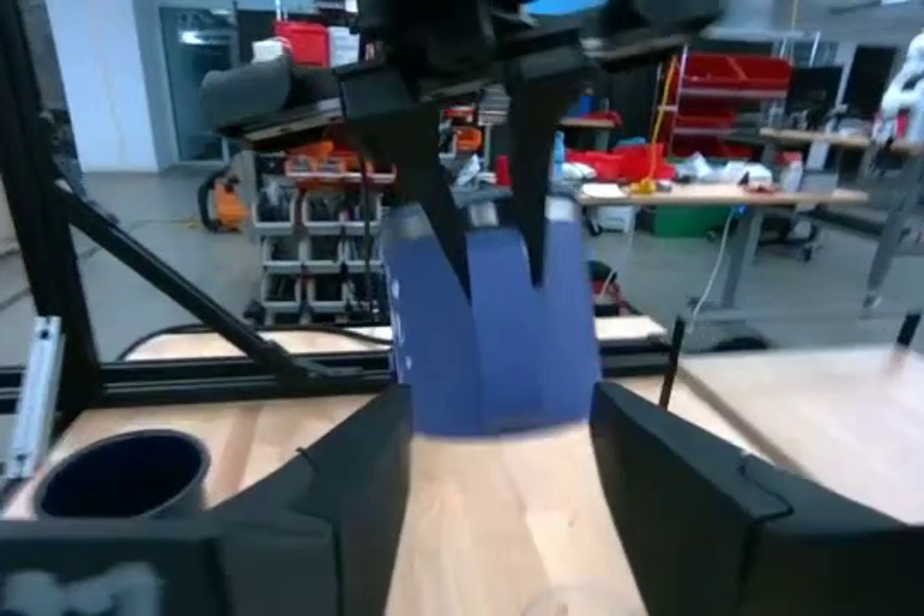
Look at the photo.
What's the left-right separation from the fingertips to the dark handled mug?

left: 23.4 cm

As viewed from the wrist camera, by how much is the dark handled mug above or below the gripper's line?

down: 19.3 cm

How far forward, along the gripper's axis, is the dark handled mug from the tips of the jaws?

22.9 cm

